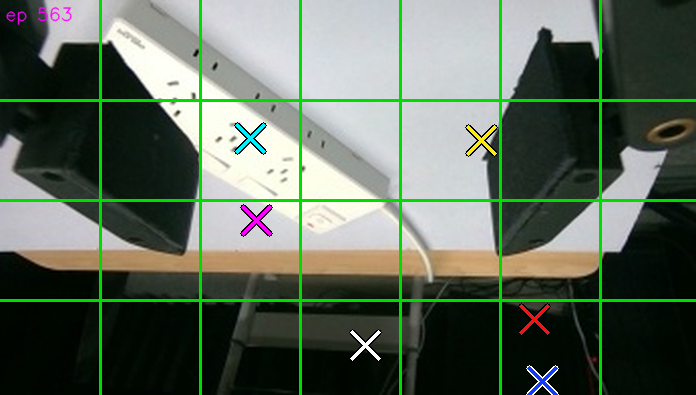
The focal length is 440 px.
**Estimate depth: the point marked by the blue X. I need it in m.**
1.81 m

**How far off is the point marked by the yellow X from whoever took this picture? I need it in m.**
0.31 m

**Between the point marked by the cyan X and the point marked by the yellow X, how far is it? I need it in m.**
0.16 m

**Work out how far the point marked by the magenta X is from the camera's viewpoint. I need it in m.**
0.46 m

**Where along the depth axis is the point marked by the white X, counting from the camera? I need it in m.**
1.80 m

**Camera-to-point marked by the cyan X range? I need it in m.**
0.31 m

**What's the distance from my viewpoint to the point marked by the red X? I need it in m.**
1.96 m

